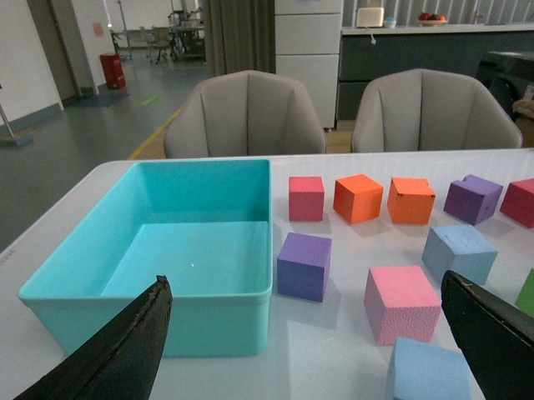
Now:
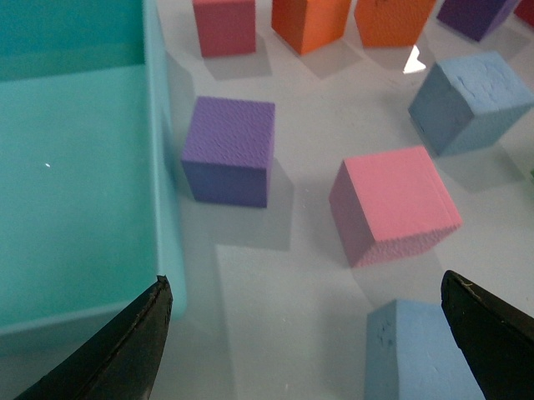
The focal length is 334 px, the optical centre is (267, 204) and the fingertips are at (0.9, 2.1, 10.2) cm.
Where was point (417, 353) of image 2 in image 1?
[407, 363]
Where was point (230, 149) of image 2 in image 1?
[305, 256]
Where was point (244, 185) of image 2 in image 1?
[310, 280]
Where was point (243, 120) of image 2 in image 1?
[313, 244]
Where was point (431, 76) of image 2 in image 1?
[429, 235]
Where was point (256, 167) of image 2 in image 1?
[318, 266]
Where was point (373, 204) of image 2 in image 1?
[385, 289]
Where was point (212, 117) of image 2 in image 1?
[296, 241]
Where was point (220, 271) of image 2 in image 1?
[289, 335]
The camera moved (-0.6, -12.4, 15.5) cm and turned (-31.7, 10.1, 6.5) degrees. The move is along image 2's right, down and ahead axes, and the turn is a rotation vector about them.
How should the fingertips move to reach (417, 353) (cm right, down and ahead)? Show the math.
Match in image 1: (407, 363)
Lens distortion: small
With the camera's turn undone = (407, 363) rotated by (31.7, -10.1, -6.5) degrees = (338, 153)
Parallax in y = 153 - 353 = -200 px
Pixels from centre = 153 - 204 = -51 px
Depth = (focal length · move down - pixels from centre · move ahead) / parallax = (334 · (-12.4) - (-51) · 15.5) / (-200) = (-4141.6 - (-790.5)) / (-200) = -3351.1 / (-200) = 16.8 cm
Right of the camera = (x - centre x) · depth / focal length = (417 - 267) · 16.8 / 334 = 7.5 cm
Down from the camera = (y - centre y) · depth / focal length = (353 - 204) · 16.8 / 334 = 7.5 cm
From the fingertips = (right, down, depth) - fingertips = (7.5, 7.5, 16.8) - (0.9, 2.1, 10.2) = (6.6, 5.4, 6.6) cm
If I closed now, would that point be between the fingertips? no
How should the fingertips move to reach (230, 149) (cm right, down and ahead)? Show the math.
Match in image 1: (305, 256)
Lens distortion: small
With the camera's turn undone = (305, 256) rotated by (31.7, -10.1, -6.5) degrees = (240, 62)
Parallax in y = 62 - 149 = -87 px
Pixels from centre = 62 - 204 = -142 px
Depth = (focal length · move down - pixels from centre · move ahead) / parallax = (334 · (-12.4) - (-142) · 15.5) / (-87) = (-4141.6 - (-2201)) / (-87) = -1940.6 / (-87) = 22.3 cm
Right of the camera = (x - centre x) · depth / focal length = (230 - 267) · 22.3 / 334 = -2.5 cm
Down from the camera = (y - centre y) · depth / focal length = (149 - 204) · 22.3 / 334 = -3.7 cm
From the fingertips = (right, down, depth) - fingertips = (-2.5, -3.7, 22.3) - (0.9, 2.1, 10.2) = (-3.4, -5.8, 12.1) cm
If I closed now, would that point be between the fingertips? no
